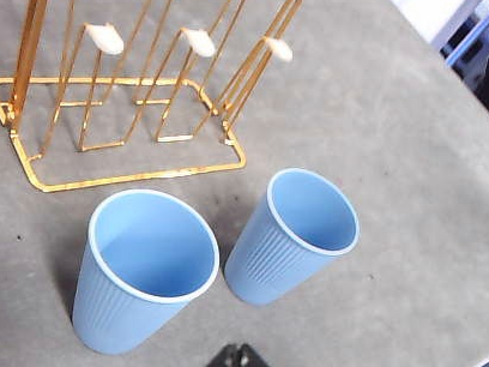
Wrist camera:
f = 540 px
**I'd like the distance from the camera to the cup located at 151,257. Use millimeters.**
397 mm

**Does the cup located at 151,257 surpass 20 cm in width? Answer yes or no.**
No

